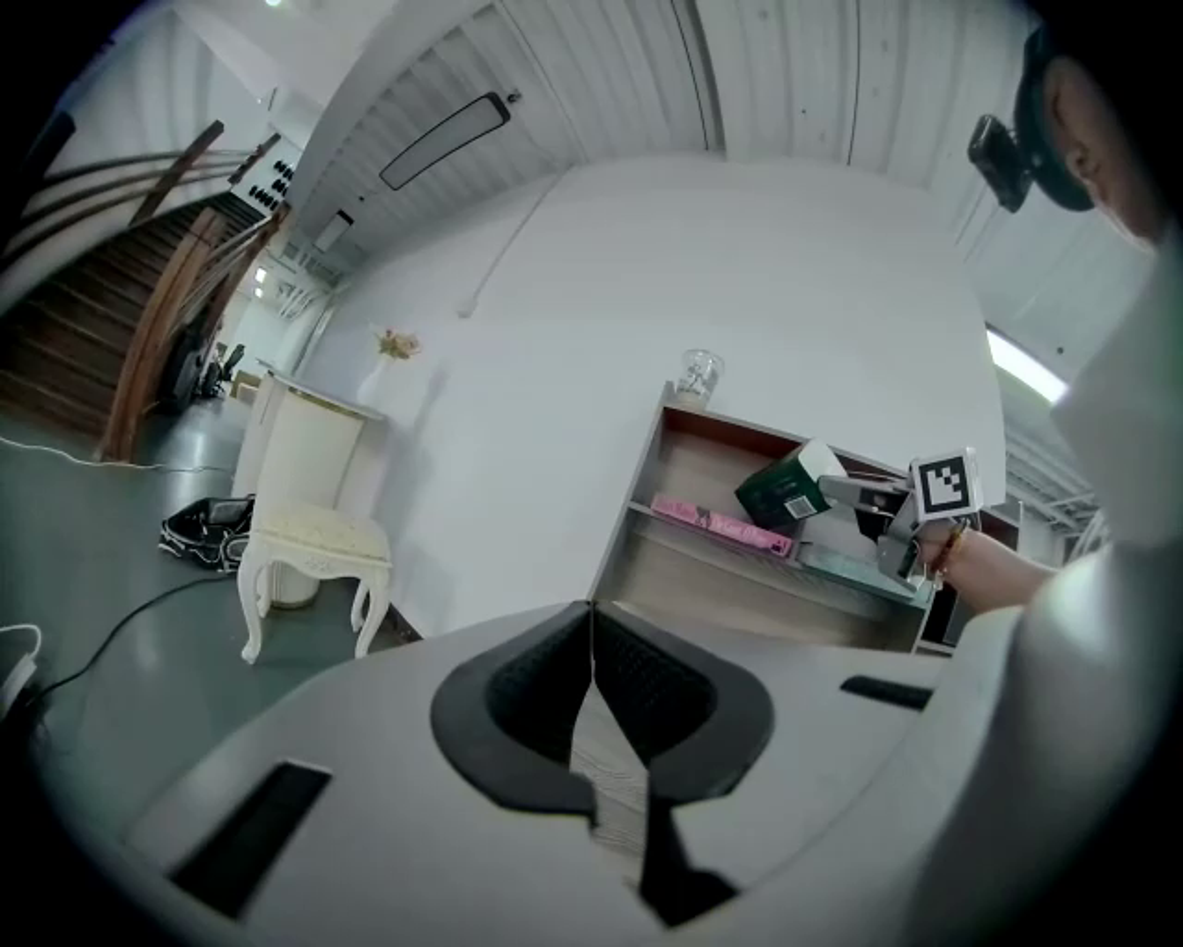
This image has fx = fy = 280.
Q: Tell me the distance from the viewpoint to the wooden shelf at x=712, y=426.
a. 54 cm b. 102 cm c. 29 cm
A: a. 54 cm
